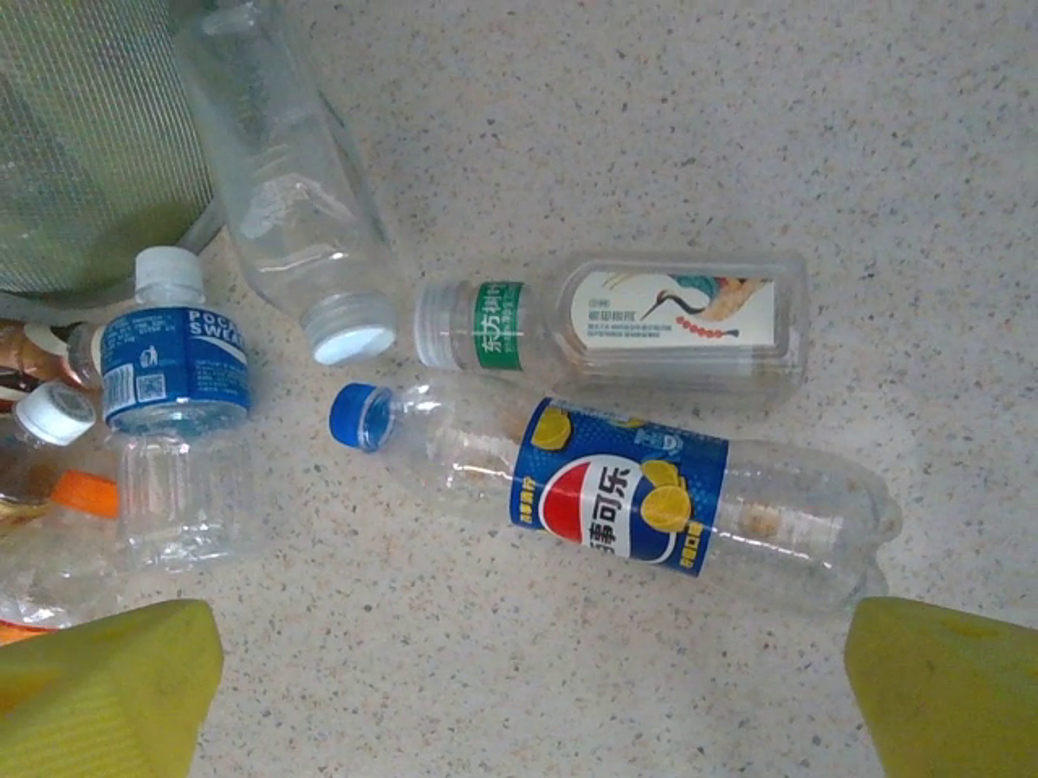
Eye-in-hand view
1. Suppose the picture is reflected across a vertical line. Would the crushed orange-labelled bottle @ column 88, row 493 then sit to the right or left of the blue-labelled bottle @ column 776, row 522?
right
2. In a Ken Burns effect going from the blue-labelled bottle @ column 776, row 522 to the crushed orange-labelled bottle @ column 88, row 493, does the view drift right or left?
left
